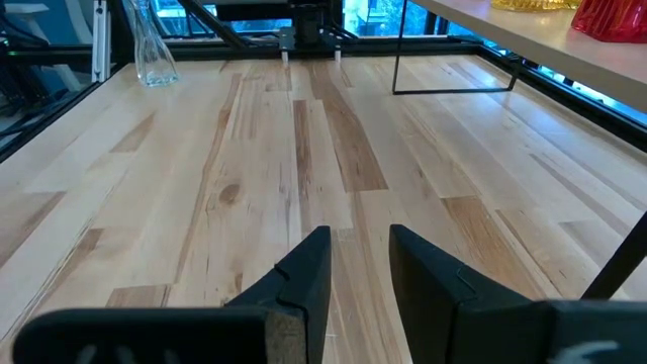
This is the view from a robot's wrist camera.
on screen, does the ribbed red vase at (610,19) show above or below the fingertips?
above
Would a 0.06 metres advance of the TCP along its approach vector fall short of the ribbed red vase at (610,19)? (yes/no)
yes
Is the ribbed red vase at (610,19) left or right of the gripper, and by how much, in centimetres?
right by 17.1
